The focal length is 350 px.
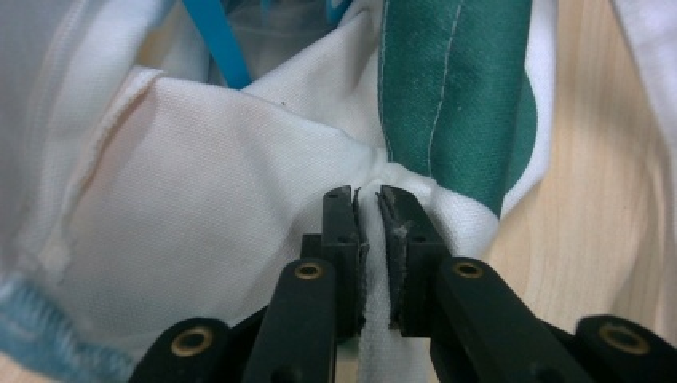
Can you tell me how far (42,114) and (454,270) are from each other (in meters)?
0.131

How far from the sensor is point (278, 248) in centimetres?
12.0

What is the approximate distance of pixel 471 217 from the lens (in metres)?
0.097

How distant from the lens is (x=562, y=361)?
0.160 ft

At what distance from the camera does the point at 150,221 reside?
11.7 cm

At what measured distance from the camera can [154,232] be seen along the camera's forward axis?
0.383 ft

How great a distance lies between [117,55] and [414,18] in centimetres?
9.4

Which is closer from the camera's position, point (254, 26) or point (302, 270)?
point (302, 270)

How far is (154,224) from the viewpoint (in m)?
0.117

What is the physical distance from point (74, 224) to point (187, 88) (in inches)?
2.43

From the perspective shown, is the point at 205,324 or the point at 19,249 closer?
the point at 205,324

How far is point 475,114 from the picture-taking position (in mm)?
97

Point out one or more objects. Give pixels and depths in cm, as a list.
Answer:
- green panel [455,96]: 10.0 cm

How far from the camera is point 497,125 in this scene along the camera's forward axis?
0.097 metres

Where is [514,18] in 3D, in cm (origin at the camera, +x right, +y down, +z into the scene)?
(4.9, -4.9, 9.6)

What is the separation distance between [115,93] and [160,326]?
0.081 m

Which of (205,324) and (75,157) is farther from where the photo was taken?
(75,157)

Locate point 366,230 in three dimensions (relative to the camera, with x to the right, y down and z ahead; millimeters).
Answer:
(8, 11, 96)
